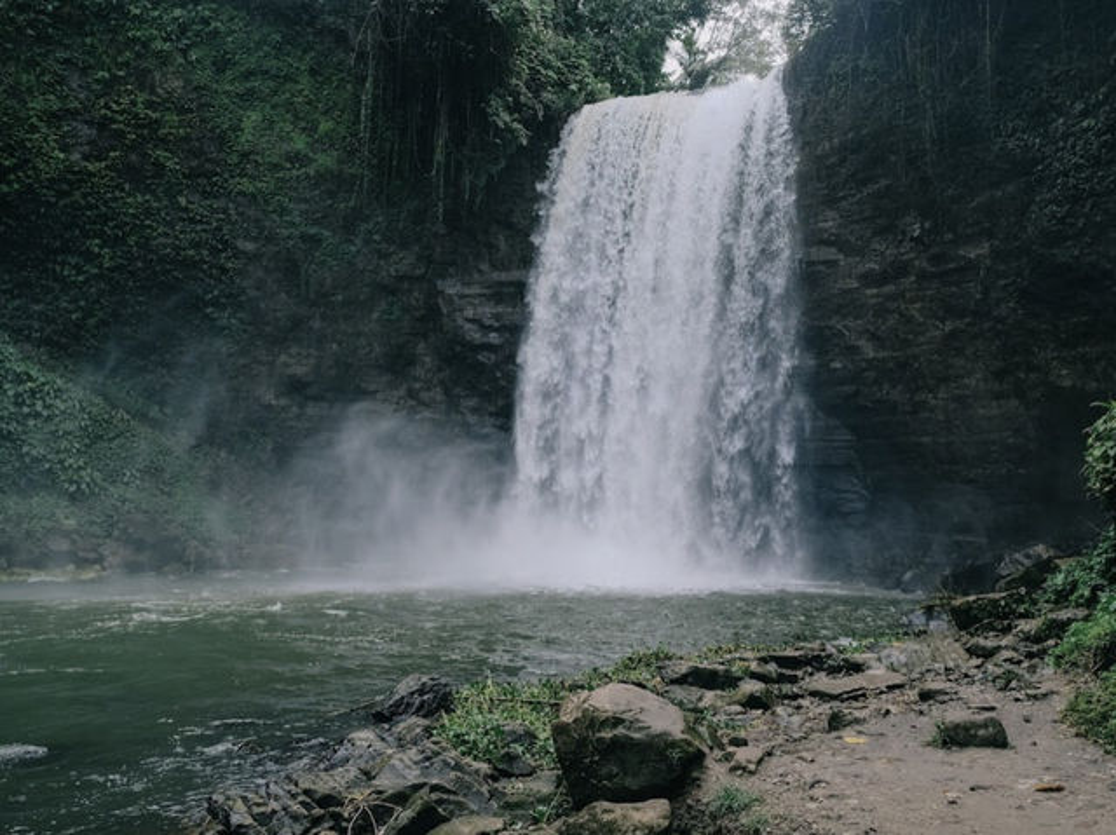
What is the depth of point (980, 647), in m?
7.000
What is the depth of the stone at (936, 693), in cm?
576.2
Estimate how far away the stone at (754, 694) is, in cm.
601.6
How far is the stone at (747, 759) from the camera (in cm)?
453.9
